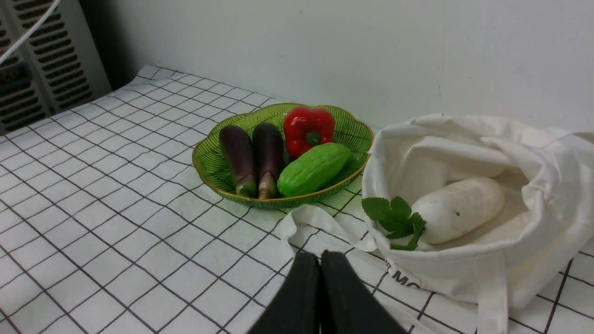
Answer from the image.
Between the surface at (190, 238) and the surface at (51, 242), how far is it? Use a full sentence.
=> Measured in 3D, the distance from the surface at (51, 242) to the surface at (190, 238) is 15.6 centimeters.
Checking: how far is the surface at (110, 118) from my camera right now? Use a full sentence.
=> As far as I can tell, the surface at (110, 118) is 69.4 centimeters from the camera.
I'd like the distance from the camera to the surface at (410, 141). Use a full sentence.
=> The estimated depth of the surface at (410, 141) from the camera is 46.1 centimeters.
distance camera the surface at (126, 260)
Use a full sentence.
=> The distance from the camera to the surface at (126, 260) is 45.2 centimeters.
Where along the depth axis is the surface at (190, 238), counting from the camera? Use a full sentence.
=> Relative to the camera, the surface at (190, 238) sits at a depth of 47.3 centimeters.
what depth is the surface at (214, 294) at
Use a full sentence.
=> The camera sees the surface at (214, 294) at a depth of 41.2 centimeters.
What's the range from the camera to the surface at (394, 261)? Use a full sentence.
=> The surface at (394, 261) has a depth from the camera of 40.2 centimeters.
